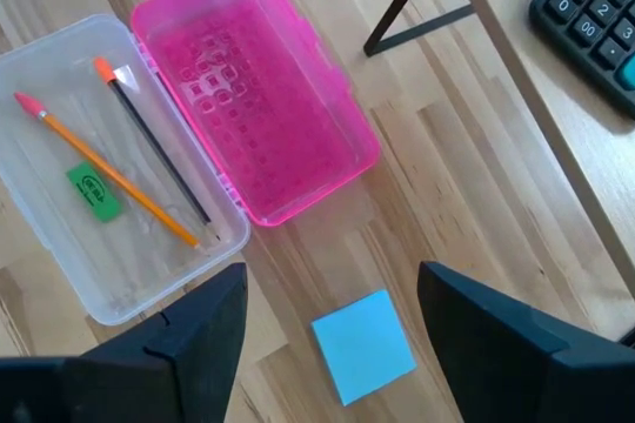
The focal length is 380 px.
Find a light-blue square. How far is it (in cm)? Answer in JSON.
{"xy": [363, 346], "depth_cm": 34.4}
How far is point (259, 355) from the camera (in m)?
0.33
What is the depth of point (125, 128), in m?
0.32
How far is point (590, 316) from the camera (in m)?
0.41
